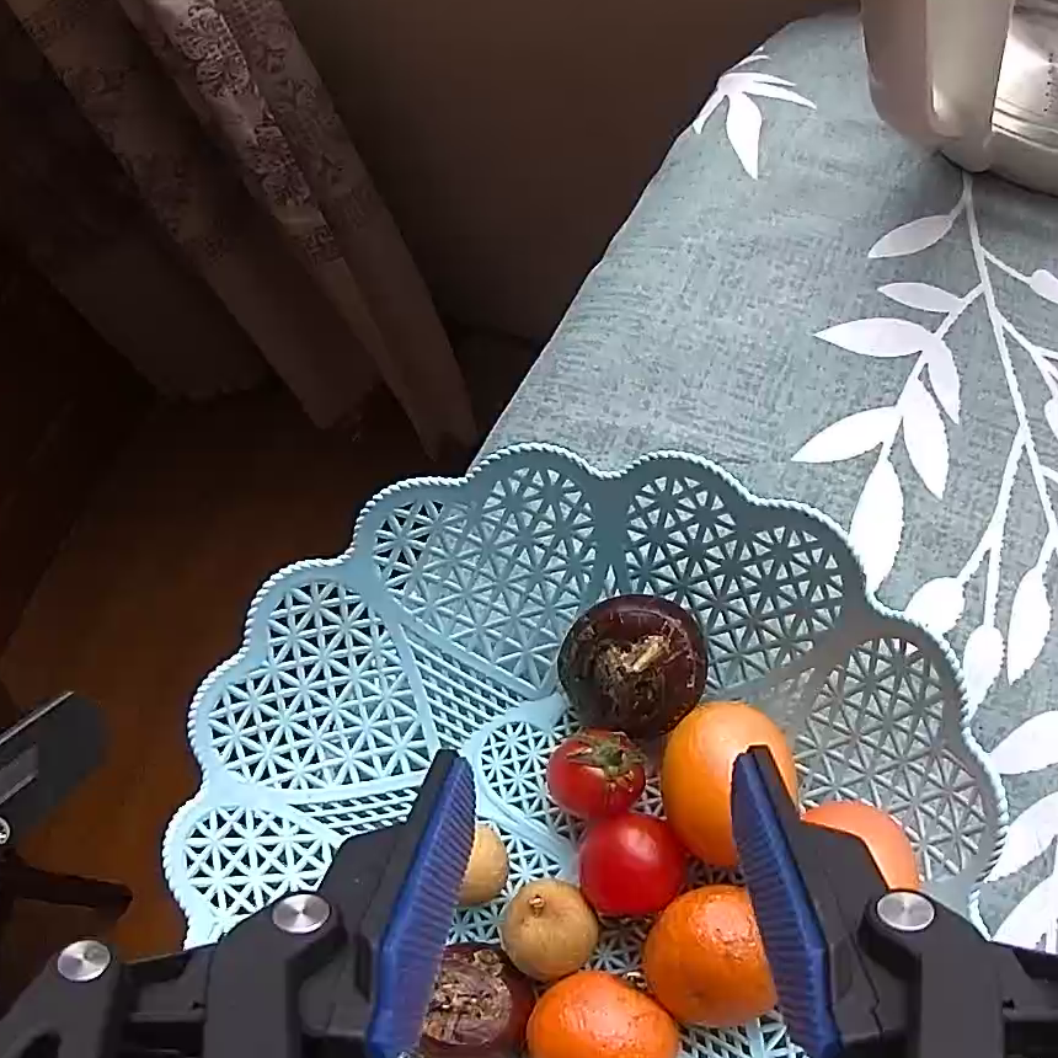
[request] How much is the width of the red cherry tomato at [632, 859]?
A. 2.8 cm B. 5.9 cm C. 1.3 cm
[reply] A
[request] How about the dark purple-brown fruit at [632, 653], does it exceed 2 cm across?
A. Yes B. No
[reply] A
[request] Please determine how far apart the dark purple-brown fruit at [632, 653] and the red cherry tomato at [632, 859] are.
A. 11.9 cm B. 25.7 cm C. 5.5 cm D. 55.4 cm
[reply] C
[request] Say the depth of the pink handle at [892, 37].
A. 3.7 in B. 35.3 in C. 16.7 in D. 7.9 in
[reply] D
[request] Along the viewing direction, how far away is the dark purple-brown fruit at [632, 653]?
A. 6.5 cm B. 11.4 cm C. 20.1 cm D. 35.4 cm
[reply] C
